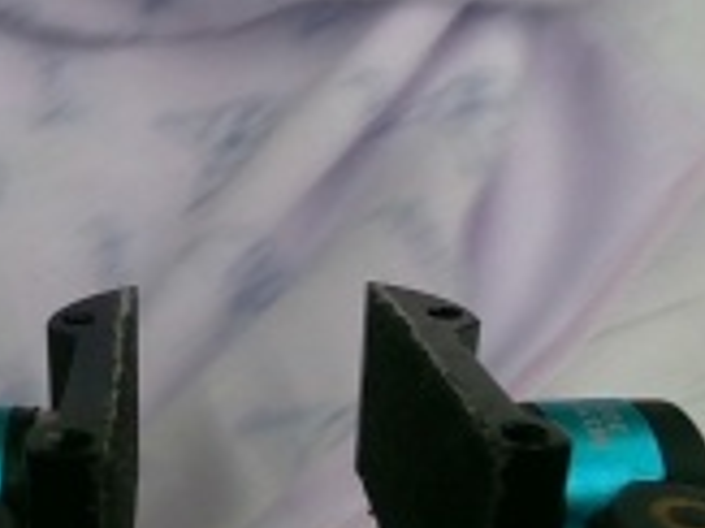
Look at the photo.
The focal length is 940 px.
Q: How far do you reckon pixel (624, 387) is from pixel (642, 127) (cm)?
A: 7.1 cm
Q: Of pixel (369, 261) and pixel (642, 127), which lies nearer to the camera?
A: pixel (369, 261)
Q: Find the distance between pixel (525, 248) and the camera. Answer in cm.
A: 21.7 cm
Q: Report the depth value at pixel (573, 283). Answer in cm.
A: 21.3 cm
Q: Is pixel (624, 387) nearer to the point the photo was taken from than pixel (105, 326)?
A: no
